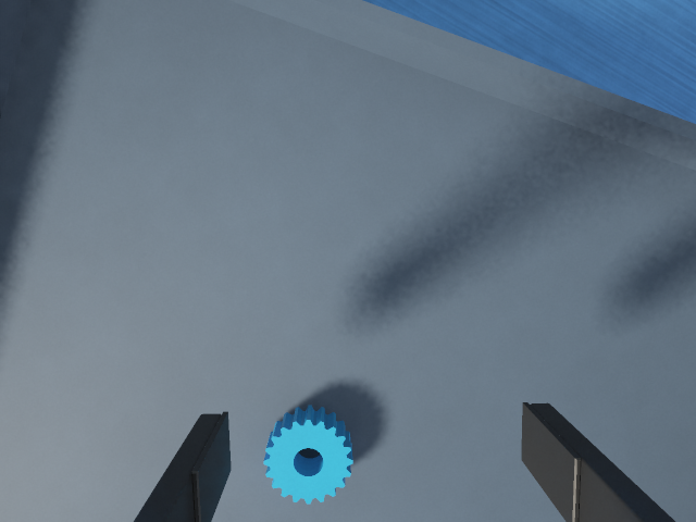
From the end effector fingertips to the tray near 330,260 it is 59 mm.
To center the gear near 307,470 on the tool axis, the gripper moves 21 mm left and 26 mm down.
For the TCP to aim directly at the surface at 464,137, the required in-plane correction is 32 mm right and 84 mm up.
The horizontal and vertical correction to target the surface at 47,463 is 111 mm left and 27 mm down.
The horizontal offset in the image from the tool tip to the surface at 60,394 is 105 mm left.
